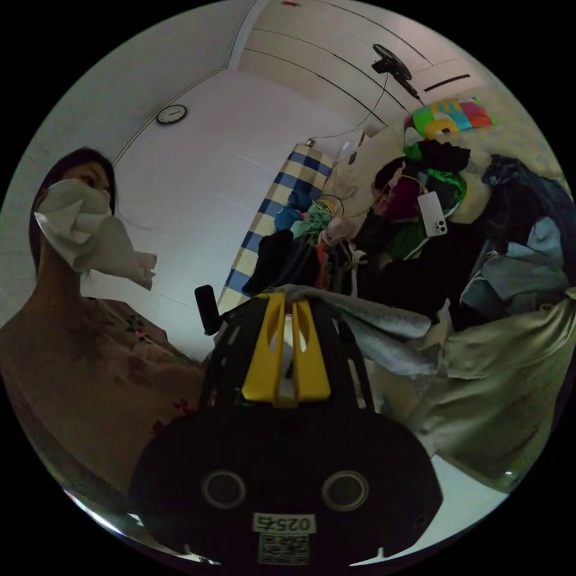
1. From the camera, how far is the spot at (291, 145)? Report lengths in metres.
I'd say 1.228 metres.
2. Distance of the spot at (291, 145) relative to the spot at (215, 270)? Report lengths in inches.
approx 53.0 inches
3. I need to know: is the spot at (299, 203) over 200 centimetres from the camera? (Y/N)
N.
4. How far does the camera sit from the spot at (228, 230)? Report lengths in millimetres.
That's 1091 millimetres.
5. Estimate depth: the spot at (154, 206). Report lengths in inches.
It's roughly 35.2 inches from the lens.
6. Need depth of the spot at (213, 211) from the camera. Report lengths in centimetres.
The spot at (213, 211) sits about 104.7 centimetres away.
